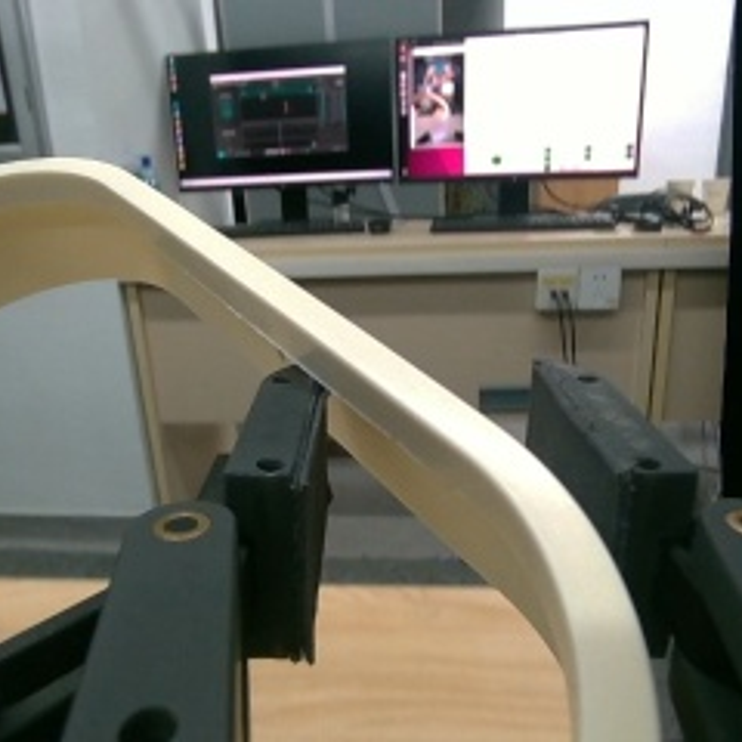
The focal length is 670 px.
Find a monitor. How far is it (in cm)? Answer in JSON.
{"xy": [279, 109], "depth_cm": 174.1}
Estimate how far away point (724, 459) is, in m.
1.194
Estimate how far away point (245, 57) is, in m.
1.721
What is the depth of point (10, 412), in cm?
162.5
